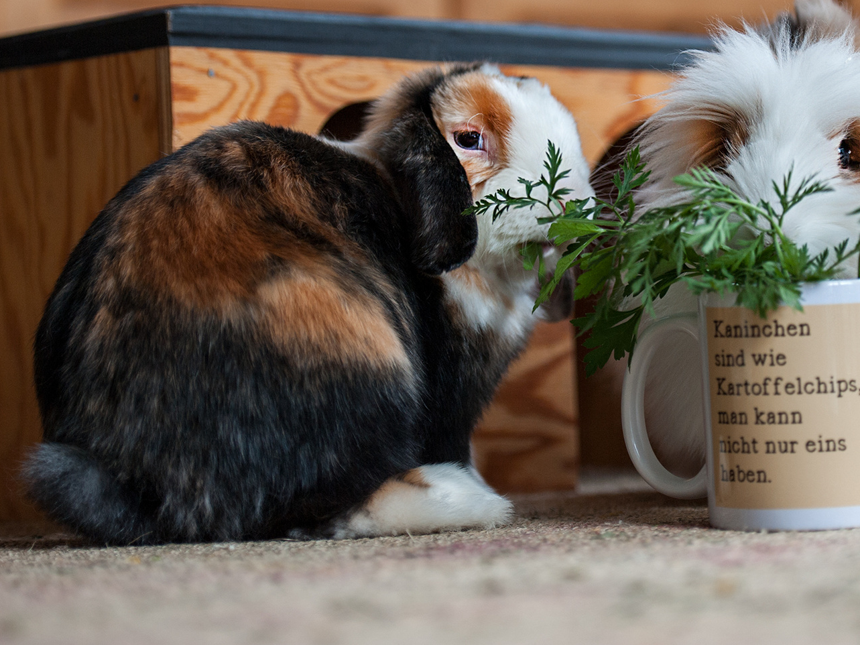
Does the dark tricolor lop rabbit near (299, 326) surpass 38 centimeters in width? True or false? False
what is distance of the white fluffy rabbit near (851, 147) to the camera About 75.6 centimeters
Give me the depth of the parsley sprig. About 68.8 centimeters
